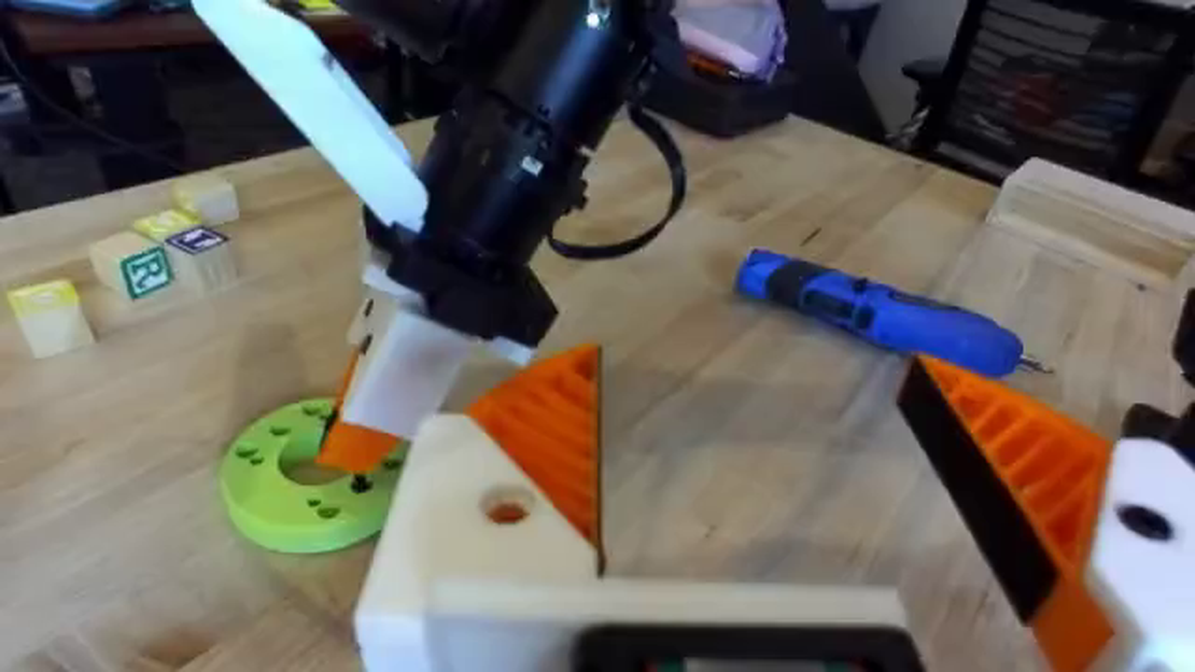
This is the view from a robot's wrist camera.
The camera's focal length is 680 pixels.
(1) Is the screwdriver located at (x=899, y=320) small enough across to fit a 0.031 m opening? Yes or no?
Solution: No
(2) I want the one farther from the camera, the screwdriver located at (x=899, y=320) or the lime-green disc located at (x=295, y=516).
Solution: The screwdriver
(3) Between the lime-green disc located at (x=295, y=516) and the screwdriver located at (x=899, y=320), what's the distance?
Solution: 41.7 cm
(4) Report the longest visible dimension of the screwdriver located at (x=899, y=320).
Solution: 25.2 cm
